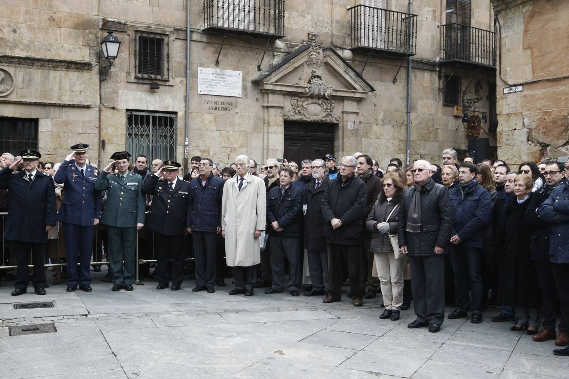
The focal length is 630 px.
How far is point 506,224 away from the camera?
7.25 meters

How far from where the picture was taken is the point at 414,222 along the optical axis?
7.22m

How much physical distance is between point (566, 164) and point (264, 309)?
393 centimetres

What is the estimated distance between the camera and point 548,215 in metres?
6.36

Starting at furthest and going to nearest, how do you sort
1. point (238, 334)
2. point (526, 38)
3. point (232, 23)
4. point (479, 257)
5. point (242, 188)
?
point (232, 23)
point (526, 38)
point (242, 188)
point (479, 257)
point (238, 334)

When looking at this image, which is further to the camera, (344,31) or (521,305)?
(344,31)

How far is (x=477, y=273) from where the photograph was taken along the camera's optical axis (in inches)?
300

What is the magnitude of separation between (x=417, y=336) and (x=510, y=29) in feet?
29.0

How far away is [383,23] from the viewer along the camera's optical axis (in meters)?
18.5

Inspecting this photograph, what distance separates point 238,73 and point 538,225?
10.9 meters

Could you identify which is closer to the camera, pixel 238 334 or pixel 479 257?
pixel 238 334

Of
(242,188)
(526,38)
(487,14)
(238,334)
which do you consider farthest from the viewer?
(487,14)

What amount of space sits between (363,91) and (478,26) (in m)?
5.11

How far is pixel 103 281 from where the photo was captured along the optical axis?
32.7 feet

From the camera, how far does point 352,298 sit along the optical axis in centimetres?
849

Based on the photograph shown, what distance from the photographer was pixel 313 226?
9.09m

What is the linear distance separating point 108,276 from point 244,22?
27.7 ft

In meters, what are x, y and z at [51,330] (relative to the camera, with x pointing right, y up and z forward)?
(-2.44, -1.48, 6.61)

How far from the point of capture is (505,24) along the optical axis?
44.0 ft

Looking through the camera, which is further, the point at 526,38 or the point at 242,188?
the point at 526,38

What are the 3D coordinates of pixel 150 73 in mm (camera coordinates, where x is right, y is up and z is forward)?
(-3258, 2827, 15336)

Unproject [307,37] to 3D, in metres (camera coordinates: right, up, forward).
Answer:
(0.63, 4.18, 17.31)

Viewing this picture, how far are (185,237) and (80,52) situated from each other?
6.71 metres
